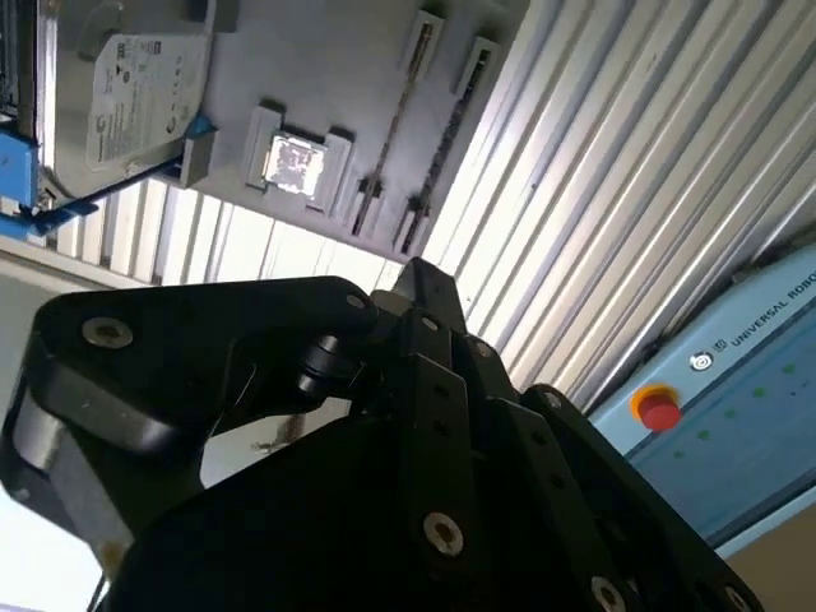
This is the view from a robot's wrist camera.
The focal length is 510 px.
I'm curious how wide the red button is.
Answer: 1.1 inches
I want to know how far the red button at column 657, row 408 is from the ram at column 446, row 128.
Answer: 10.3 inches
nearer the camera? the red button or the ram
Answer: The ram
